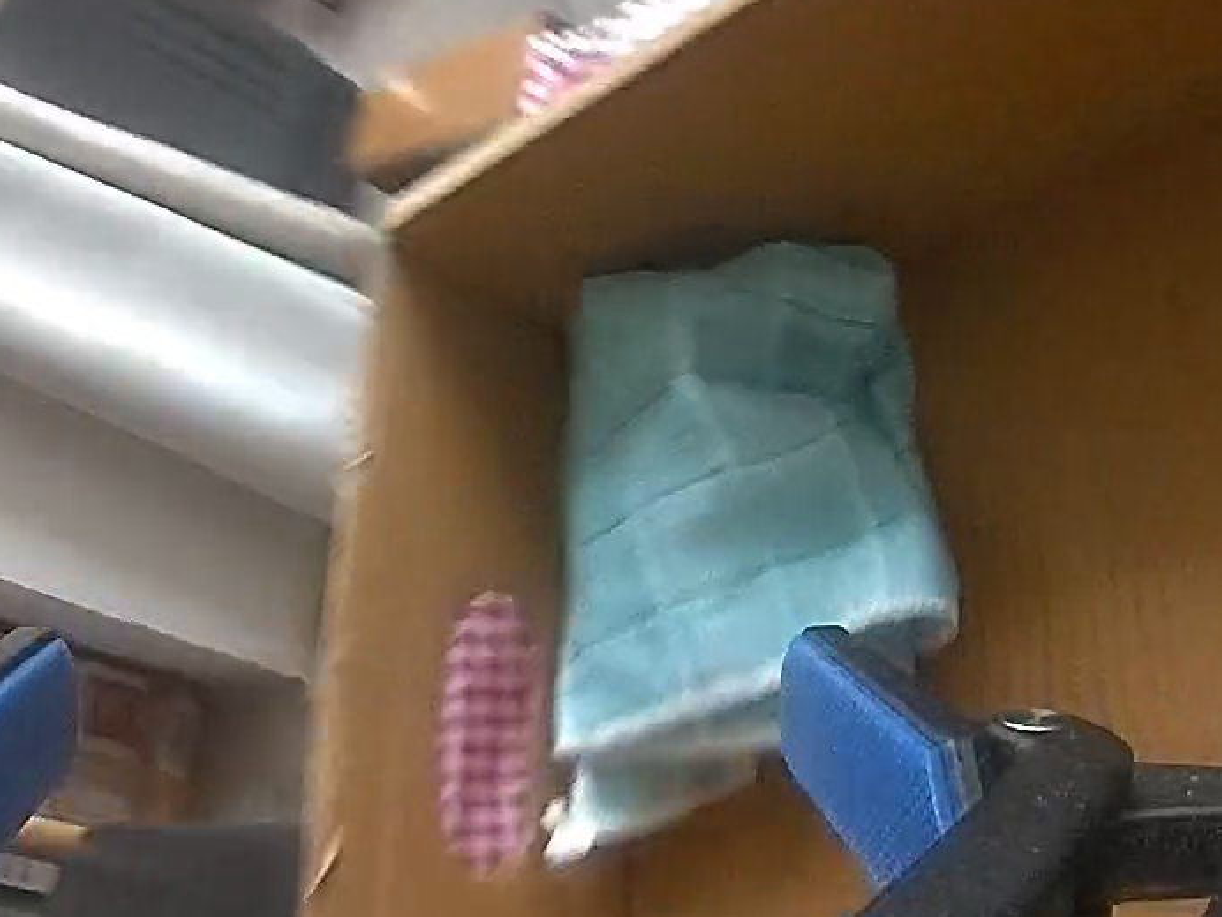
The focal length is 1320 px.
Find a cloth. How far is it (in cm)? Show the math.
Location: (751, 497)
Opposite edges: (751, 772), (770, 246)
Apparent span = sqrt((770 - 751)^2 + (772 - 246)^2) = 526 px
Real span ≈ 14.1 cm
Depth = focal length * real span / apparent span = 1320 * 14.1 / 526 = 35.4 cm
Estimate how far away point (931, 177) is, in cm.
33.8
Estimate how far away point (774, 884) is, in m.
0.320
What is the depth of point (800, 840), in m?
0.319
